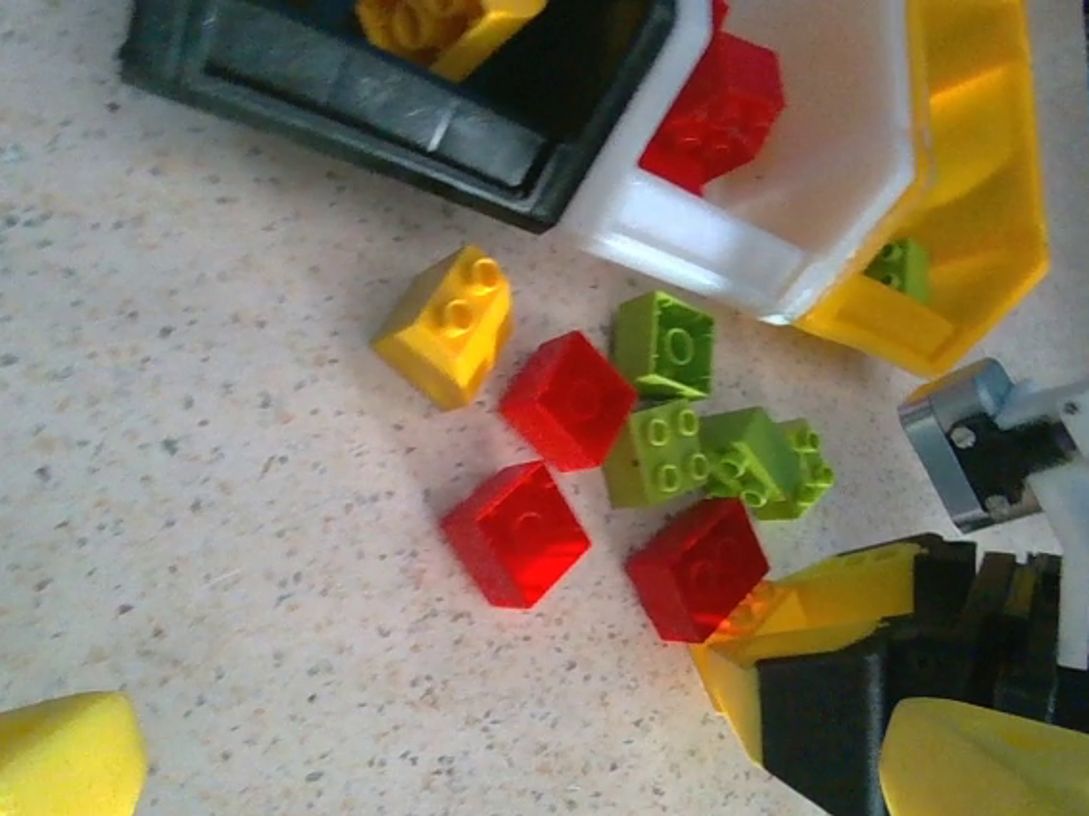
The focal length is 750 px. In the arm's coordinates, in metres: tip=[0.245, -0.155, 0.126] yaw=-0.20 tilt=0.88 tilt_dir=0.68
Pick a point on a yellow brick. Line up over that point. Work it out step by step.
Yellow brick: pixel (446, 327)
Spot straight below the gripper: (227, 657)
Gap right in the image: about 0.042 m
Gap up in the image: about 0.085 m
Image right, in the arm's axes = (cos(yaw), sin(yaw)) = (cos(-0.20), sin(-0.20)) = (0.980, -0.199)
Image up, in the arm's axes = (-sin(yaw), cos(yaw)) = (0.199, 0.980)
Move = gap right * image right + gap up * image up = 0.042 * (0.980, -0.199) + 0.085 * (0.199, 0.980) = (0.058, 0.075) m
Target = tip + move = (0.245, -0.155) + (0.058, 0.075) = (0.303, -0.080) m
Distance to move = sqrt(0.058^2 + 0.075^2) = 0.095 m
Lined up to begin with (within 0.02 m)? 0.095 >= 0.02, so no
